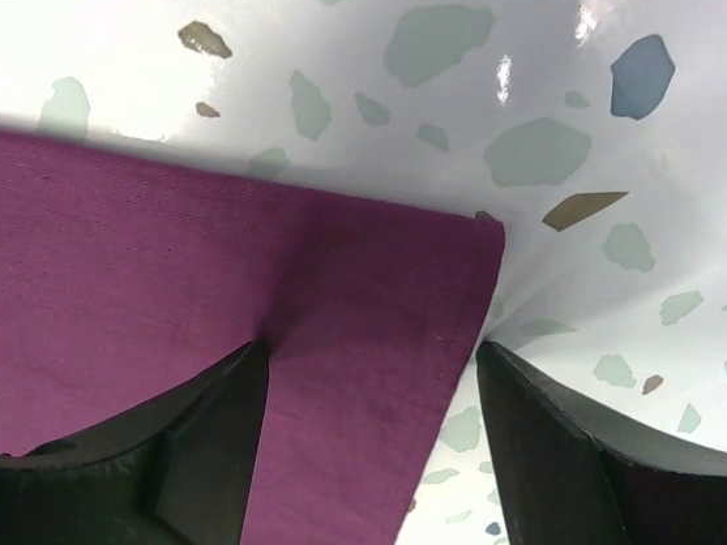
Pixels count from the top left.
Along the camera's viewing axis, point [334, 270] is 14 cm out.
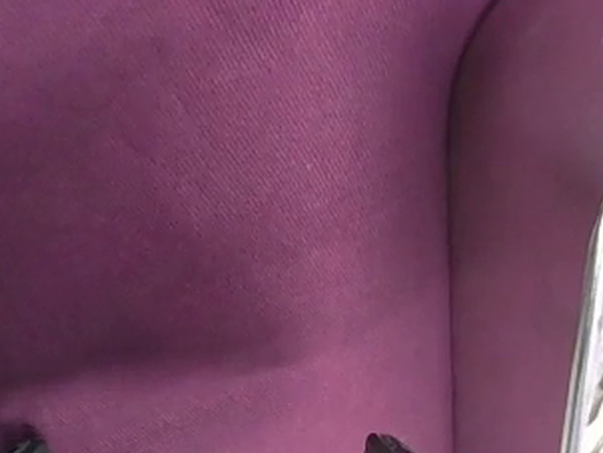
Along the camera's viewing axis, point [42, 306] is 12 cm out.
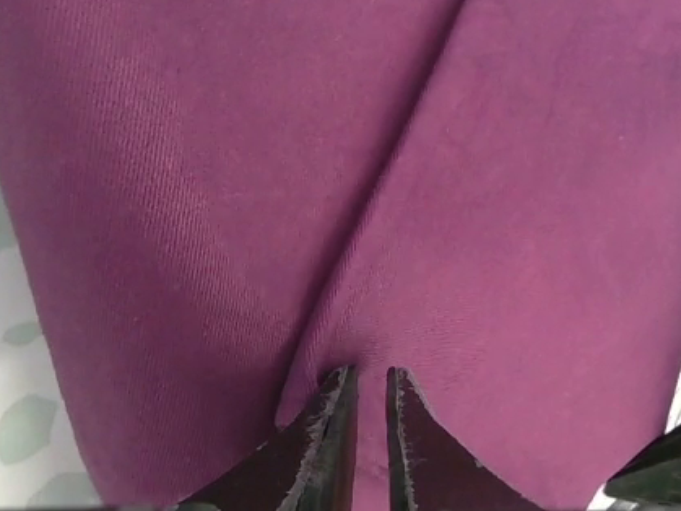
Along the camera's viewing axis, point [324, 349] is 15 cm out.
